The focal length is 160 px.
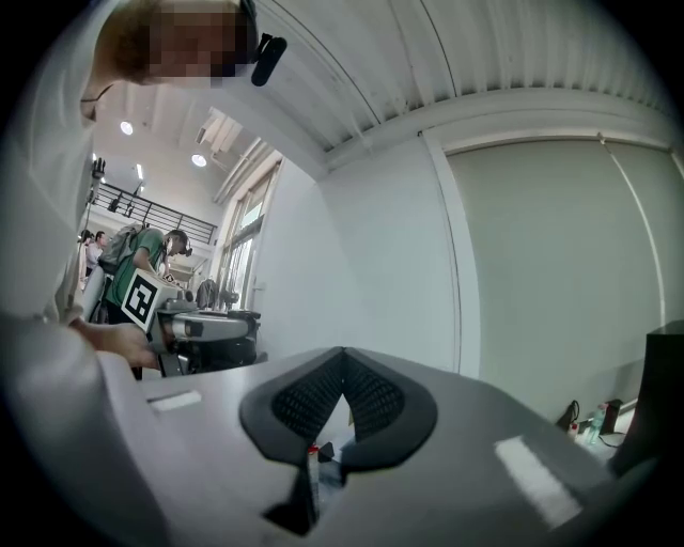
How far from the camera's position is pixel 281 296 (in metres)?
1.596

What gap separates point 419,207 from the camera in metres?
0.979

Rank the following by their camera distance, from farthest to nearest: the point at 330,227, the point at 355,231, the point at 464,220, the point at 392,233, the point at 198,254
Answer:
the point at 198,254 > the point at 330,227 > the point at 355,231 > the point at 392,233 > the point at 464,220

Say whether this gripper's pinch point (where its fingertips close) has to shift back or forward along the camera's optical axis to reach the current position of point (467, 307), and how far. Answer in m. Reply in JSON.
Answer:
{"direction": "forward", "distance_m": 0.558}

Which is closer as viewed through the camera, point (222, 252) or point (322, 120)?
point (322, 120)

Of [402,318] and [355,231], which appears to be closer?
[402,318]

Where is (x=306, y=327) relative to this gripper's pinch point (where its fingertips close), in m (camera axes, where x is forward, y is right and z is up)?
(1.187, -0.299, -0.438)

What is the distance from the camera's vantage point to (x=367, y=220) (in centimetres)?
119.9

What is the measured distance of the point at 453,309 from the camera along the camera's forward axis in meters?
0.725

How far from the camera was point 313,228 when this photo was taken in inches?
61.34

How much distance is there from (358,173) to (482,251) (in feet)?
3.983

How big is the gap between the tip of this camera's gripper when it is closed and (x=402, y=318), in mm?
880

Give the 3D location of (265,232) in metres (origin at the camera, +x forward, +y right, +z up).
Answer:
(2.217, -1.132, 0.535)

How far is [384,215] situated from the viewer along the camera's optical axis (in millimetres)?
1124

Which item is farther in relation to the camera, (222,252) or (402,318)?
(222,252)

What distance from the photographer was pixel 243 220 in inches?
161.59

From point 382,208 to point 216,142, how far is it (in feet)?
18.342

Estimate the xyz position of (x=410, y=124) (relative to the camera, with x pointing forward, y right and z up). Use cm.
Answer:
(103.7, 57.4, 121.9)

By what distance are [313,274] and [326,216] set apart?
560 millimetres

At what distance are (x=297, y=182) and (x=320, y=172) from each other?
63.3 cm

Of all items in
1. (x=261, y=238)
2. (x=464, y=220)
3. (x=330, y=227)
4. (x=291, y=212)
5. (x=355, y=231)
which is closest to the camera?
(x=464, y=220)

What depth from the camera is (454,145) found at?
1.009 metres

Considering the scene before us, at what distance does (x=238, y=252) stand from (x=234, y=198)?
2.793 meters

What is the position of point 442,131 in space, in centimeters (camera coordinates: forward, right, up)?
(96.7, 82.3, 112.7)

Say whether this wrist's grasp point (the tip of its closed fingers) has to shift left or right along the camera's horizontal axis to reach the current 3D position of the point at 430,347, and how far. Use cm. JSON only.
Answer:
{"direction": "right", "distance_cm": 46.7}

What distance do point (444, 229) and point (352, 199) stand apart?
80.6cm

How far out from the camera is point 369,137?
1.234 metres
